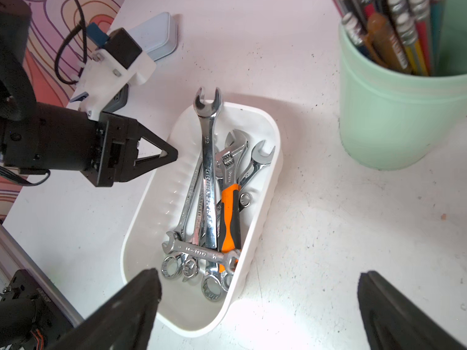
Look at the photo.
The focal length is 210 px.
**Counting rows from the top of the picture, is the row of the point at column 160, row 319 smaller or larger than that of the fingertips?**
Larger

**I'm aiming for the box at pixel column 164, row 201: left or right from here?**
Left

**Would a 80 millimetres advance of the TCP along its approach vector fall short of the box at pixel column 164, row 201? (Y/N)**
Y

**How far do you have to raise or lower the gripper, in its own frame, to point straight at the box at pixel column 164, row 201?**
Down 93 millimetres

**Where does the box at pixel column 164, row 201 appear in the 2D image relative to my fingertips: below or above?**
Above

